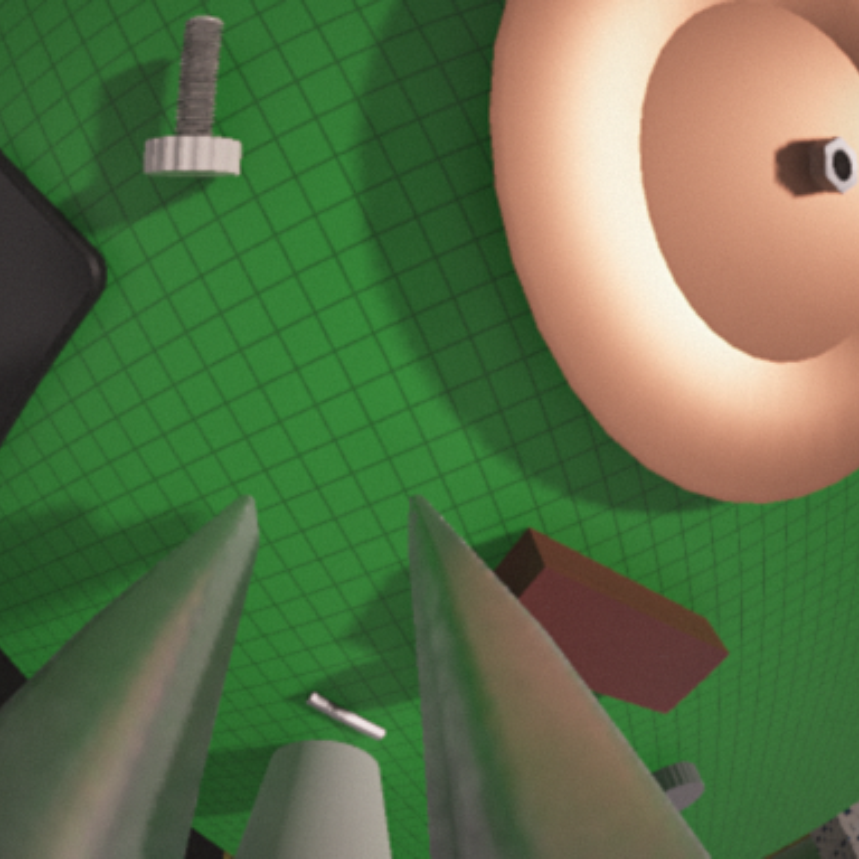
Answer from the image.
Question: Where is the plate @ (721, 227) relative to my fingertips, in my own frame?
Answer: 110 mm to the right, 77 mm up and 28 mm forward

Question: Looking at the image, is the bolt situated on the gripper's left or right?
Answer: left

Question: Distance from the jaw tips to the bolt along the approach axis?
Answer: 18 mm

